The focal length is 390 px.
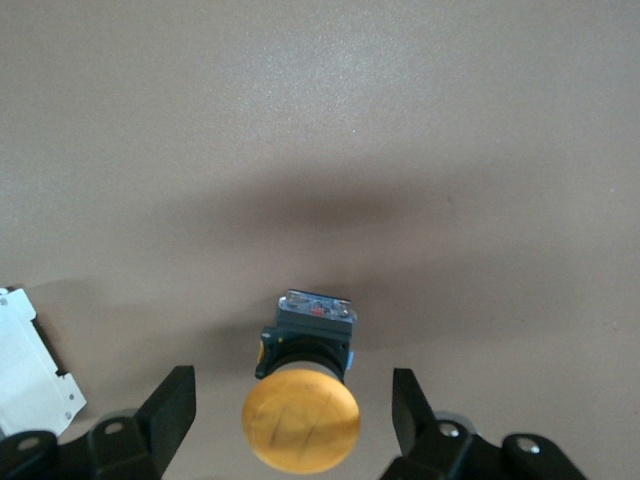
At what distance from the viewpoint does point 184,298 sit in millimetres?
199

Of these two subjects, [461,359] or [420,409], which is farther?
[461,359]

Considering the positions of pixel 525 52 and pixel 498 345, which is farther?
pixel 498 345

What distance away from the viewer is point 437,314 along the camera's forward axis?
0.194 meters

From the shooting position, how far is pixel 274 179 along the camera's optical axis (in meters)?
0.182

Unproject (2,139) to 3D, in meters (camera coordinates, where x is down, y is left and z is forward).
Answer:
(-0.049, 0.153, 0.183)

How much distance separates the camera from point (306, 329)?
0.539ft

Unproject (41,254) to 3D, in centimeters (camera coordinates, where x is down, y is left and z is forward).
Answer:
(0.7, 14.4, 19.6)

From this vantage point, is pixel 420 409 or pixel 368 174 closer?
pixel 420 409

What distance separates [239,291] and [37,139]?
0.120 m

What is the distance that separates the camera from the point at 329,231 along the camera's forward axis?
18.7 centimetres

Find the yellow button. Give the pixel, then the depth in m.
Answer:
(300,425), 0.121 m

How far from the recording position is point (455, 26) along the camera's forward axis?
0.163 m

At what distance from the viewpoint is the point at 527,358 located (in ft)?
0.649

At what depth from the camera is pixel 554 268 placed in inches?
7.32

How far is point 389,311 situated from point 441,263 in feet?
0.115

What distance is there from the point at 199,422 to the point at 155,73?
0.600 ft

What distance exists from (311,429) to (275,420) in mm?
12
